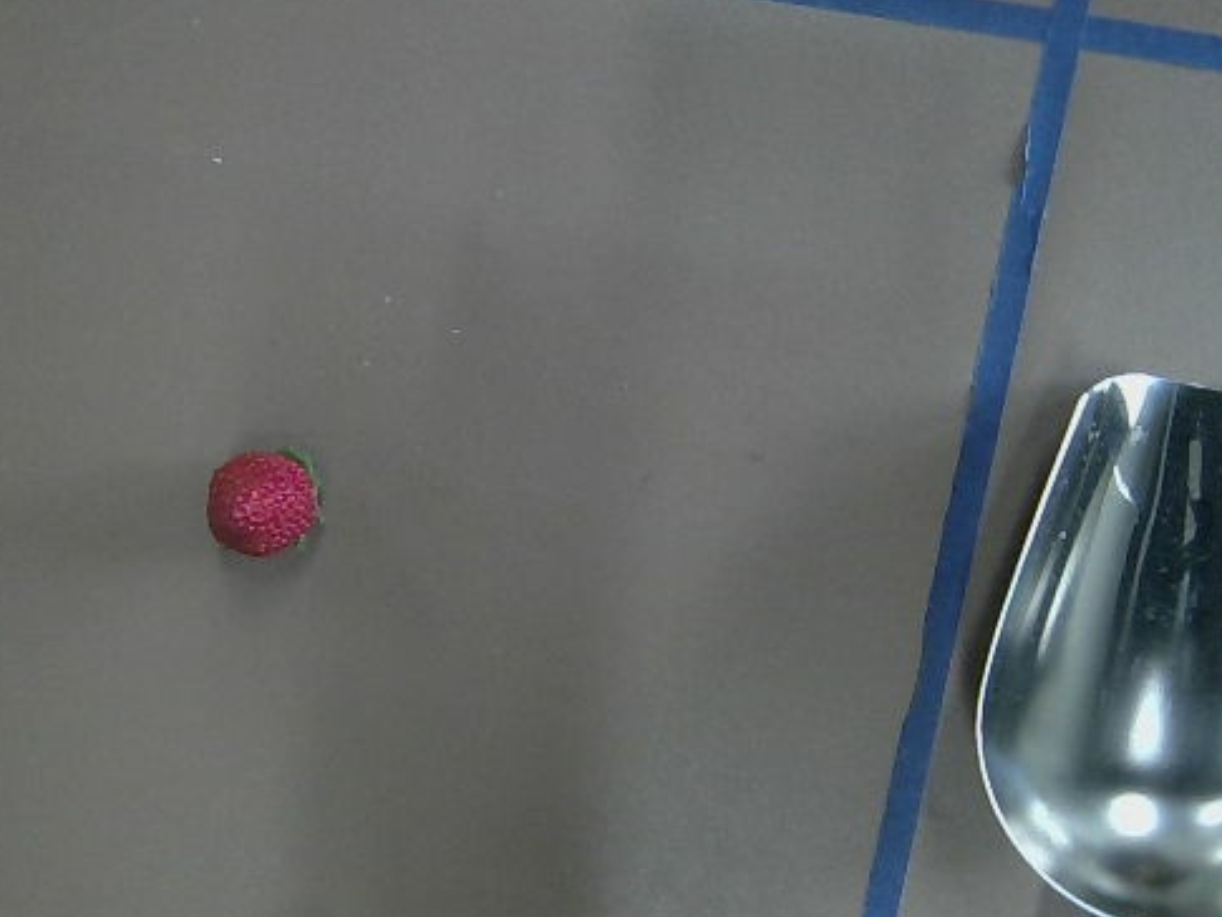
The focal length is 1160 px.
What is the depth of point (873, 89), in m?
0.339
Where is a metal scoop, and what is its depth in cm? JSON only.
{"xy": [1167, 719], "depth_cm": 31.5}
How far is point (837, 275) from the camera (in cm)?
34.1
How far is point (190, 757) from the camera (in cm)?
36.2
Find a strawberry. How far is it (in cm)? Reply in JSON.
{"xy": [260, 492], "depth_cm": 33.2}
